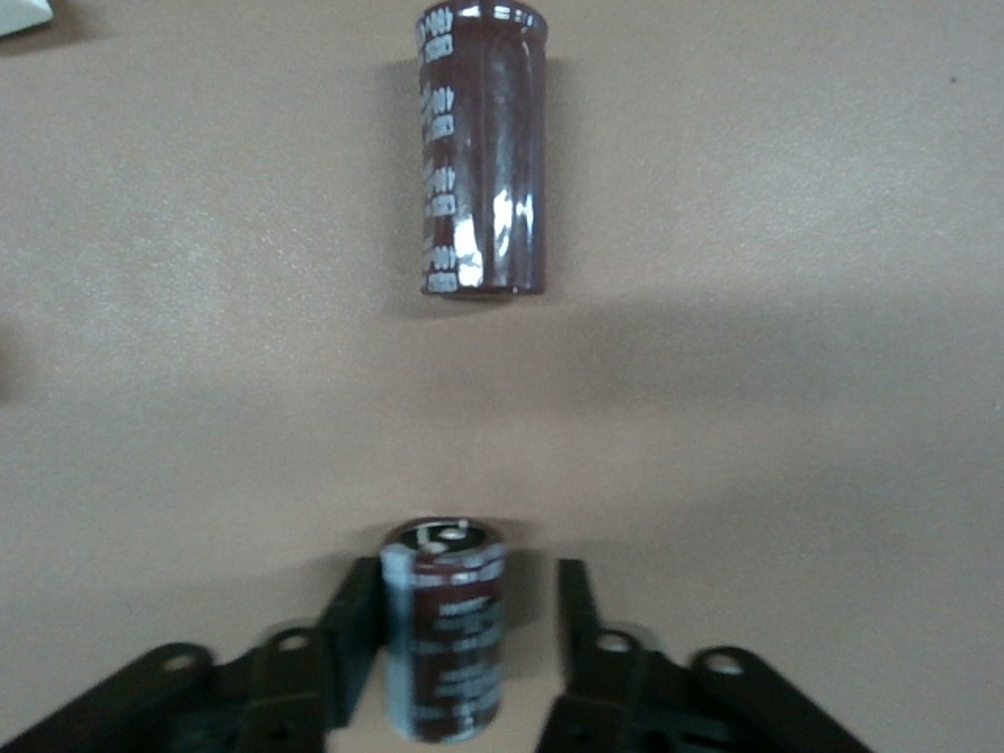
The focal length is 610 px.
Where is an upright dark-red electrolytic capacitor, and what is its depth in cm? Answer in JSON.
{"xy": [443, 653], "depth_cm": 14.0}
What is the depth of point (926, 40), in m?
0.158
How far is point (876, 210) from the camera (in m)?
0.162
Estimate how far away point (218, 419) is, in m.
0.159
